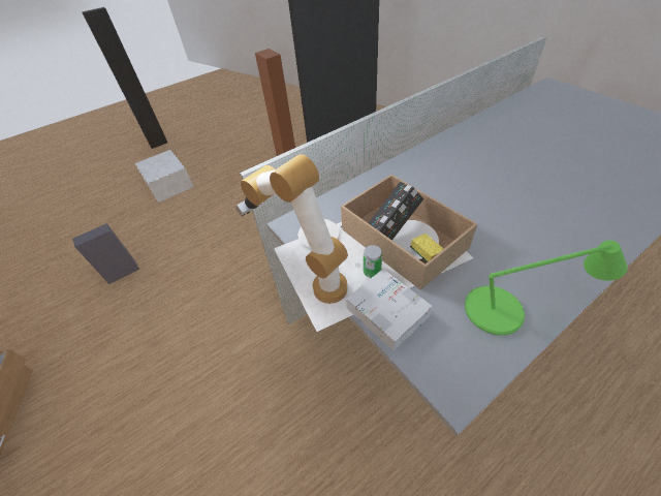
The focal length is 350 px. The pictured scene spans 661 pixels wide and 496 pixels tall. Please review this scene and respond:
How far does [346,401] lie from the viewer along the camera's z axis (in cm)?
179.1

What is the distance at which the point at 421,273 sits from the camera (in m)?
1.07

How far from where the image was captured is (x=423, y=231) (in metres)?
1.28

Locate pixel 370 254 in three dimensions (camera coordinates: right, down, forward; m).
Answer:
(0.125, 0.021, 1.106)

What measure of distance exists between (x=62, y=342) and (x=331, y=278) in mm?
2012

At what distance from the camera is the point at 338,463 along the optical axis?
5.288 ft

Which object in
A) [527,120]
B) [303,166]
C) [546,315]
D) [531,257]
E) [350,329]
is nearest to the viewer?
[303,166]

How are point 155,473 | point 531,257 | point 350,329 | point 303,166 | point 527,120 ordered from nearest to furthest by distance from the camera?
point 303,166 → point 531,257 → point 155,473 → point 527,120 → point 350,329

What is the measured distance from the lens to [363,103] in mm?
2404

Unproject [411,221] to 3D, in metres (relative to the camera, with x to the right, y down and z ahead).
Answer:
(0.301, -0.098, 1.306)

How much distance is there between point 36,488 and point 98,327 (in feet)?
2.76

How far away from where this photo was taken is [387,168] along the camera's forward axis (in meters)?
1.57

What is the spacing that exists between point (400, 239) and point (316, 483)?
3.815 feet

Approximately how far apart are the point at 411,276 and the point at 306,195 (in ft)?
1.51

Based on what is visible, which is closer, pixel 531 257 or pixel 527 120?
pixel 531 257

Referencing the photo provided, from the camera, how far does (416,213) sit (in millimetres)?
1342

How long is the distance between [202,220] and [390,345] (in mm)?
2203

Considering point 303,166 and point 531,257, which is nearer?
point 303,166

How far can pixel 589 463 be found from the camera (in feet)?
5.08

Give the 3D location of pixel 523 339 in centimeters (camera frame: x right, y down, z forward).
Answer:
(54.7, 26.0, 99.8)

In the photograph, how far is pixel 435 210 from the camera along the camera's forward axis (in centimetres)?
125.3

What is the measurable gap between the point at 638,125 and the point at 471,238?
1228 mm
